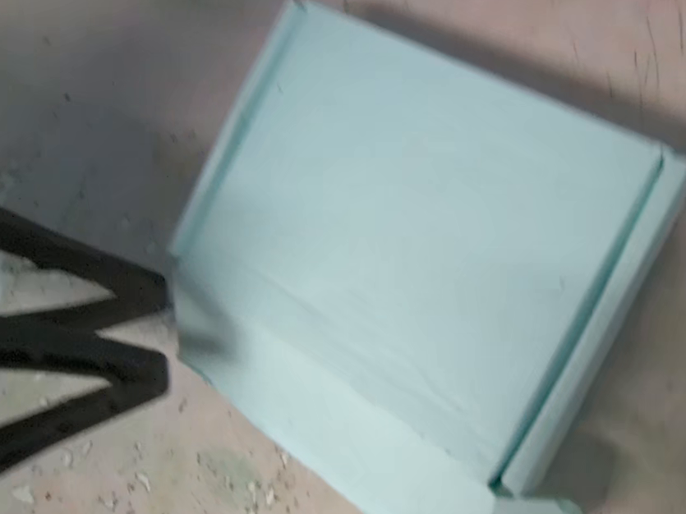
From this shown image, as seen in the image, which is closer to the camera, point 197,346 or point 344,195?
point 344,195

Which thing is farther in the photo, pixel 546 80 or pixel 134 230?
pixel 134 230

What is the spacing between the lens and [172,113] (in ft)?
1.070

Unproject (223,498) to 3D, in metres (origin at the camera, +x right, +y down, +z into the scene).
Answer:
(-0.048, 0.097, 0.250)

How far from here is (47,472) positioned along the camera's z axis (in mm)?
313

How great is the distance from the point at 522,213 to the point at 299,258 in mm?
79

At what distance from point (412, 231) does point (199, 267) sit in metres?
0.086

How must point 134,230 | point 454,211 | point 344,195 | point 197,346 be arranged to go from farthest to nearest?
point 134,230 → point 197,346 → point 344,195 → point 454,211

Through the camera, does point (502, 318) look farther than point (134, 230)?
No

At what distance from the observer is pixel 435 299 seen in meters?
0.171

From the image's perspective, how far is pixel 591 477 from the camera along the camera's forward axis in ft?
0.544

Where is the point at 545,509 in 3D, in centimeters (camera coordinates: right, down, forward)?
(5.9, 7.1, 15.2)

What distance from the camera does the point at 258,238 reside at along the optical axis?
0.709 ft

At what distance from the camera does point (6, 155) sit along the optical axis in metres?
0.391

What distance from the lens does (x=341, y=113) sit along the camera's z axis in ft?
0.690

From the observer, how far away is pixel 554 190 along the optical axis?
0.158m

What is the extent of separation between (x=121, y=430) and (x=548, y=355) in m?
0.219

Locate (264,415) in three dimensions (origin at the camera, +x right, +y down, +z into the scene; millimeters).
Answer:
(-25, 51, 200)

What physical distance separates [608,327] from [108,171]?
27.5cm

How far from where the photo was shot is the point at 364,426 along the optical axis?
0.571ft

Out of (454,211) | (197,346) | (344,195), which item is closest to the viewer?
(454,211)

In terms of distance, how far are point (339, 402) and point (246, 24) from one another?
0.654ft

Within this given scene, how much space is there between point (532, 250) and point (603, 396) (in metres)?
0.058
